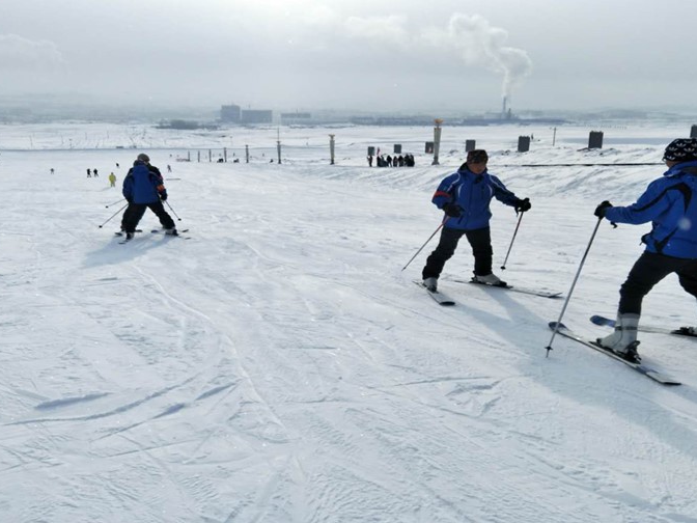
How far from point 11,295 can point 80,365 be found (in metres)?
2.35

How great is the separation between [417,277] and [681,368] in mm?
3057

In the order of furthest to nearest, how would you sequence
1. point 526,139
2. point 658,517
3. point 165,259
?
point 526,139 → point 165,259 → point 658,517

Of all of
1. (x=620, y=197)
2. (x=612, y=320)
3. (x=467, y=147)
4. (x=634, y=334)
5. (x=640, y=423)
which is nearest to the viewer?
(x=640, y=423)

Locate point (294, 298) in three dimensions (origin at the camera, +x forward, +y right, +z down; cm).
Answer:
(545, -54, 37)

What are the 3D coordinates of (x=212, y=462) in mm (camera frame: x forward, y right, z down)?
(2707, -666, 983)

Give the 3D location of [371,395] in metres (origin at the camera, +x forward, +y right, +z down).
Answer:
(3.35, 0.14, 0.82)

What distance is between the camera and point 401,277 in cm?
626

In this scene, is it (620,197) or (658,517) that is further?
(620,197)

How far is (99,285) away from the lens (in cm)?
602

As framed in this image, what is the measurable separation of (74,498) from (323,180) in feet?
72.8

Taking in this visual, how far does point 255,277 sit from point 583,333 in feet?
11.8

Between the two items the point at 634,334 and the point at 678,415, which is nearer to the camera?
the point at 678,415

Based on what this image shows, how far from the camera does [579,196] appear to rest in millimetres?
15063

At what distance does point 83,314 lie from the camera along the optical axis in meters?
4.97

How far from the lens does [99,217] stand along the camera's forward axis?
11506 millimetres

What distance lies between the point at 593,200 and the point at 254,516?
14.0 m

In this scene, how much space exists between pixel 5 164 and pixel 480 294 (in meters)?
36.1

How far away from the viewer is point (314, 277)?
6286mm

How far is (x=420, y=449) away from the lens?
9.13ft

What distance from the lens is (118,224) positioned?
409 inches

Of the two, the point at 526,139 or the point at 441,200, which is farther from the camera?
the point at 526,139

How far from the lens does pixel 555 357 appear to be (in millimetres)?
3886
